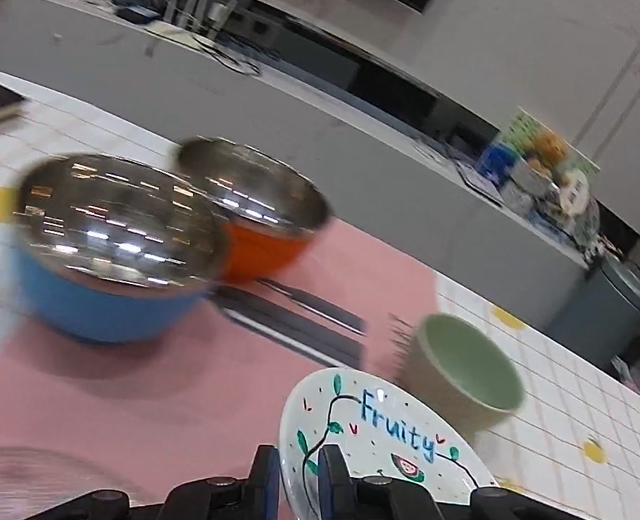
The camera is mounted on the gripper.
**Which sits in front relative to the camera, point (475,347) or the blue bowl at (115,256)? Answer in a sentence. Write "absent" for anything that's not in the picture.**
The blue bowl at (115,256) is closest.

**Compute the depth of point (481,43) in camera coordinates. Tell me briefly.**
Around 1.522 metres.

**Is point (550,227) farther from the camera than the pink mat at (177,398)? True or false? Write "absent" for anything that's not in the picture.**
True

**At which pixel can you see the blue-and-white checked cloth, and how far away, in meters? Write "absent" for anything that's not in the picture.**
absent

